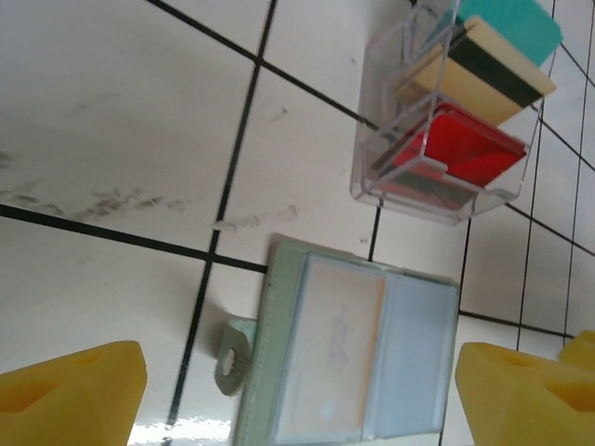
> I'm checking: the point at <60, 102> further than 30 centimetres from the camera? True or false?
false
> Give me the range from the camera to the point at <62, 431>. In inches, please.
2.5
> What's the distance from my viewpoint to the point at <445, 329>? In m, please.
0.255
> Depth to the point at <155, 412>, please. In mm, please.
152
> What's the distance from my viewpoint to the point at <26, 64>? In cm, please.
13.0
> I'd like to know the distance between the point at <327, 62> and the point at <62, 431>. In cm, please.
20.1
